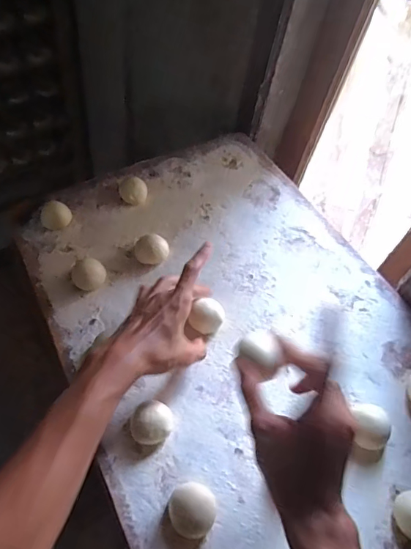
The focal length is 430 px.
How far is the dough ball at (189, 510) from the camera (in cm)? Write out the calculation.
Edges: (192, 481), (192, 540)
Actual size ≈ 5.5 cm
Size in pixels = 540 − 481 = 59 px
Distance = focal length × actual size / size in pixels = 430 × 5.5 / 59 = 40.1 cm
